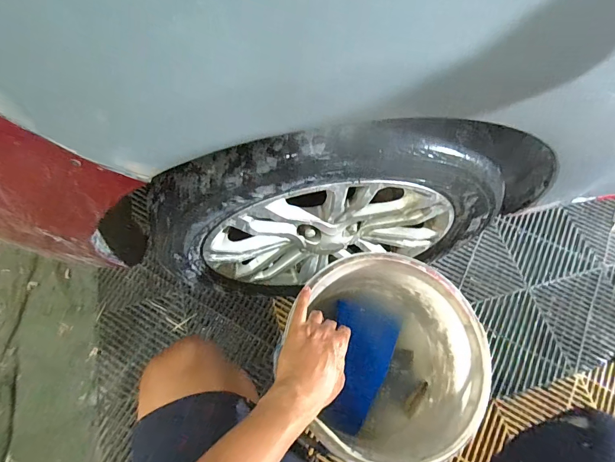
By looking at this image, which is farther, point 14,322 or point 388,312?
point 14,322

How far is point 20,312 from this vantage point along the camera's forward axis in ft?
2.852

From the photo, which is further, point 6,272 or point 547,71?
point 6,272

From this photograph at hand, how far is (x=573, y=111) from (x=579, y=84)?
0.136ft

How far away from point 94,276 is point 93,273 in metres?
0.010

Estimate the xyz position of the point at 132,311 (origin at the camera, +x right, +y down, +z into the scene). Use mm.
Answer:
(-401, 183, 848)

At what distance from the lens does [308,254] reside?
0.699 meters

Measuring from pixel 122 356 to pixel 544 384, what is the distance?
0.920m

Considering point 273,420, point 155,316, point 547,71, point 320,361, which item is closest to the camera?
point 547,71

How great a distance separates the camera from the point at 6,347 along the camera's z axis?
2.723ft

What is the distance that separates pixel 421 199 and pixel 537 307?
1.881 ft

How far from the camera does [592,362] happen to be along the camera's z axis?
0.848 metres

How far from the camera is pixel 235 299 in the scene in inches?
33.85

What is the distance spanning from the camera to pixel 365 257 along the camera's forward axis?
1.981 feet

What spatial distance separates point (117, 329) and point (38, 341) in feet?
0.612

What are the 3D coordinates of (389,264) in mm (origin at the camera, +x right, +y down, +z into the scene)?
(135, 55, 617)

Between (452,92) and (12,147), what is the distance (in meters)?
0.375

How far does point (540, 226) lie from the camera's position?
0.961 m

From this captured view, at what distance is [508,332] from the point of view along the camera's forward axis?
2.843 feet

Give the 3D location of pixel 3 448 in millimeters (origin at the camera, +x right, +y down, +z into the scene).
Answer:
(-623, 445, 762)

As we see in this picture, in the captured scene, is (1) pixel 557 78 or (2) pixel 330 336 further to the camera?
(2) pixel 330 336

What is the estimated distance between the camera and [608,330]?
0.877 m

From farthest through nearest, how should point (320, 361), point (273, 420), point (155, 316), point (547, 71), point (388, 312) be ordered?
point (155, 316) > point (388, 312) > point (320, 361) > point (273, 420) > point (547, 71)
